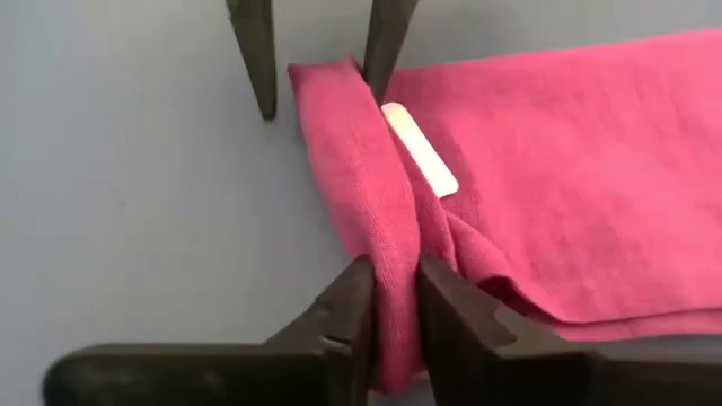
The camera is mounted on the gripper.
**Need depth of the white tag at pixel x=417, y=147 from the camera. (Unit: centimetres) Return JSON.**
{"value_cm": 13.9}

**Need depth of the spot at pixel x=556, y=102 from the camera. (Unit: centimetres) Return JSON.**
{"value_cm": 14.9}

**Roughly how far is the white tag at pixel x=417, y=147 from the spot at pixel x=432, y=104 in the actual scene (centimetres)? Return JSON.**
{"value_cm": 2.4}

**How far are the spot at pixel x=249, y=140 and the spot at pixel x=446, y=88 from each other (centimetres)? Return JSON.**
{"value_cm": 8.3}

